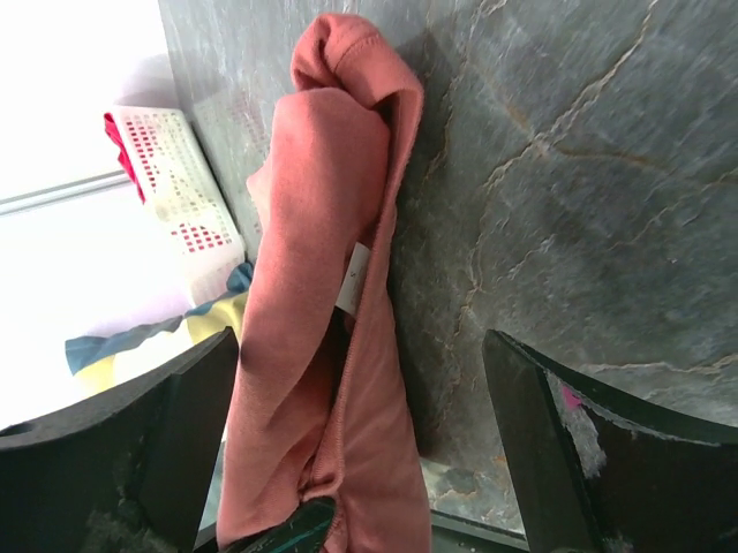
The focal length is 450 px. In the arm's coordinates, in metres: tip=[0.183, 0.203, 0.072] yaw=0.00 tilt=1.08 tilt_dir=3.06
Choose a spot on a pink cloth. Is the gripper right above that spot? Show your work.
Pink cloth: at (321, 425)
Spot straight below the gripper: (502, 278)
Offset right in the image ≈ 0.002 m
Offset up in the image ≈ -0.040 m
Image right, in the arm's axes = (cos(yaw), sin(yaw)) = (cos(0.00), sin(0.00)) = (1.000, 0.000)
Image up, in the arm's axes = (-sin(yaw), cos(yaw)) = (0.000, 1.000)
Move = offset right × image right + offset up × image up = 0.002 × (1.000, 0.000) + (-0.040) × (0.000, 1.000) = (0.002, -0.040) m
New position = tip + move = (0.183, 0.203) + (0.002, -0.040) = (0.185, 0.163) m
Distance to move = √(0.002² + (-0.040)²) = 0.040 m
Lined up (within 0.02 m)? 0.040 ≥ 0.02, so no
